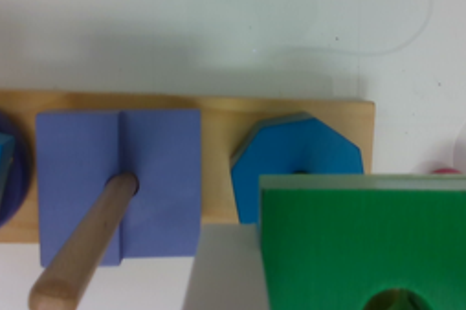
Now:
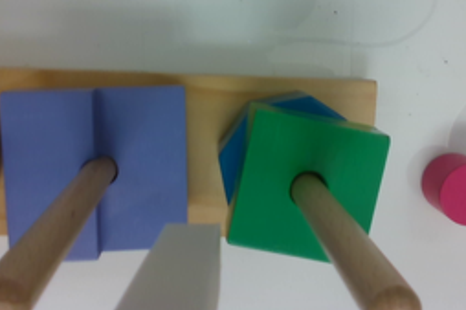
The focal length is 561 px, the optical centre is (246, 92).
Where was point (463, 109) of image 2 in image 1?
[456, 127]
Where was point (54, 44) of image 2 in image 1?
[80, 69]
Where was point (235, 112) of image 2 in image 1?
[245, 131]
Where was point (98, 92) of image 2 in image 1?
[123, 114]
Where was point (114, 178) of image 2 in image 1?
[136, 192]
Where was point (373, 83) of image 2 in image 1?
[371, 104]
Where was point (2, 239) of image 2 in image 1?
[33, 246]
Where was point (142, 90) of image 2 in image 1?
[161, 112]
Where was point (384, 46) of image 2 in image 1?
[382, 70]
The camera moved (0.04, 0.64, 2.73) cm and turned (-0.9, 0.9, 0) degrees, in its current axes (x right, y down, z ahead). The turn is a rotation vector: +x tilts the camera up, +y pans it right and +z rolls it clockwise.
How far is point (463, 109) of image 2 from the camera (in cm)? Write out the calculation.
Match in image 1: (456, 127)
Lens distortion: small
Without the rotation = (456, 127) rotated by (0.9, -0.9, 0) degrees = (446, 118)
Shift in x = 446 - 463 = -17 px
Pixels from centre = 446 - 246 = 200 px
Depth = (focal length · move right - pixels from centre · move ahead) / shift = (561 · 0.04 - 200 · 2.73) / (-17) = (22.44 - 546) / (-17) = -523.56 / (-17) = 30.8 cm
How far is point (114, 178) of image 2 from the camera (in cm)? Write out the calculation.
Match in image 1: (136, 192)
Lens distortion: small
Without the rotation = (136, 192) rotated by (0.9, -0.9, 0) degrees = (127, 183)
Shift in x = 127 - 114 = 13 px
Pixels from centre = 127 - 246 = -119 px
Depth = (focal length · move right - pixels from centre · move ahead) / shift = (561 · 0.04 - (-119) · 2.73) / 13 = (22.44 - (-324.87)) / 13 = 347.31 / 13 = 26.7 cm
